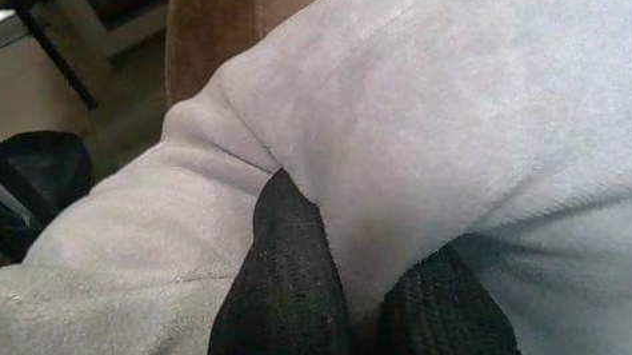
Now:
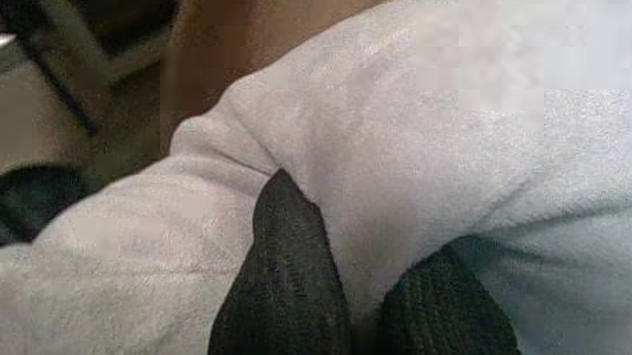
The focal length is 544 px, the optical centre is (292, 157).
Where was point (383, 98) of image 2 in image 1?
moved
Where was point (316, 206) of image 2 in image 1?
on the gripper
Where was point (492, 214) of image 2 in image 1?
on the gripper
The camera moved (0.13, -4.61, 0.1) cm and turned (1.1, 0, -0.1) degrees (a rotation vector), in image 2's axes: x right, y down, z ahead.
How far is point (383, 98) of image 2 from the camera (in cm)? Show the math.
Match in image 1: it moved, so can't triangulate
Depth by eye ≈ 7.4 cm
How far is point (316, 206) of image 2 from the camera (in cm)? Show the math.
Match in image 1: it moves with the camera, so can't triangulate
Depth by eye ≈ 7.8 cm
